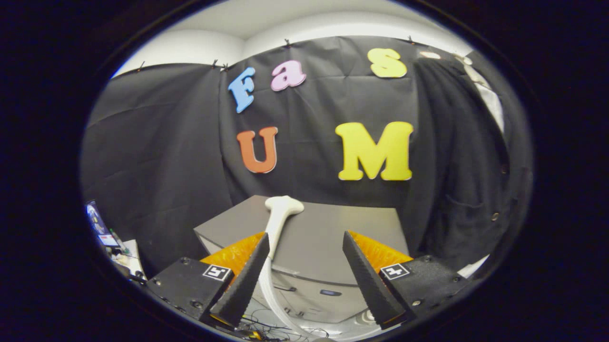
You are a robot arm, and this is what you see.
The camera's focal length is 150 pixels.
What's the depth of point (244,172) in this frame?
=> It's about 944 millimeters away.
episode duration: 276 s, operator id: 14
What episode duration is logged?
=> The logged episode duration is 276 s.
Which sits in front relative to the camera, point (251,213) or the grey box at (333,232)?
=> The grey box at (333,232), it seems.
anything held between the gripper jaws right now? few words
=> Nothing, the jaws are open
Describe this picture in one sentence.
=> A fisheye view past two black and orange gripper jaws shows a grey box-like object with a long white curved item in front of it, and colourful letters on a black curtain behind.
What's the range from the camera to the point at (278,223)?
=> 339 millimeters from the camera.
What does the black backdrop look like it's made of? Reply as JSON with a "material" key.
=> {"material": "fabric"}
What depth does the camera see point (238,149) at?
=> 939 millimeters.
